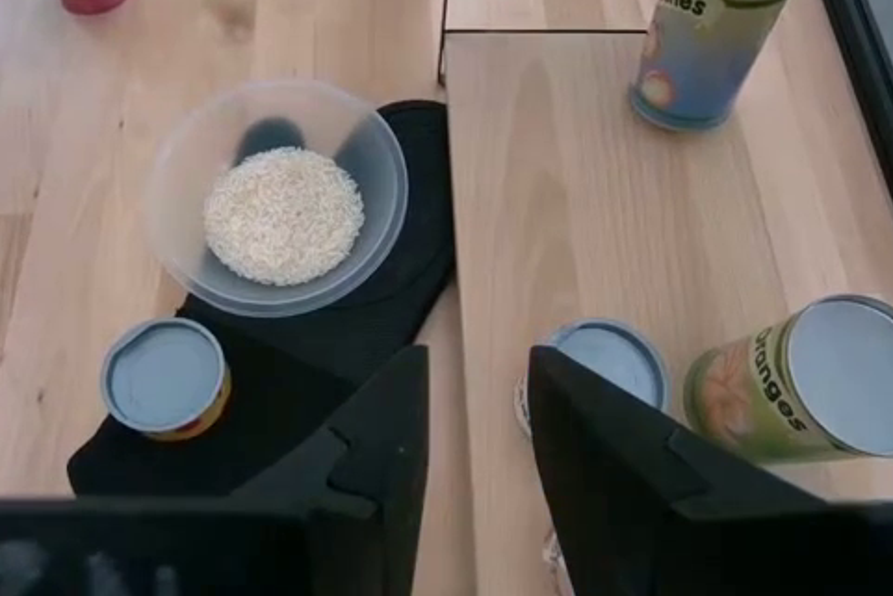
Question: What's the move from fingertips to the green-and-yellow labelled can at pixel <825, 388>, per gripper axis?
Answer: 15.8 centimeters right, 8.1 centimeters down and 12.0 centimeters forward in the gripper frame.

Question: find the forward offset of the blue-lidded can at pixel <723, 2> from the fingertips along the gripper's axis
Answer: About 24.7 centimeters, forward only.

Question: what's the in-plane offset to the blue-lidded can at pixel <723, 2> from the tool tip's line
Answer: Correction is 14.8 centimeters right and 7.4 centimeters up.

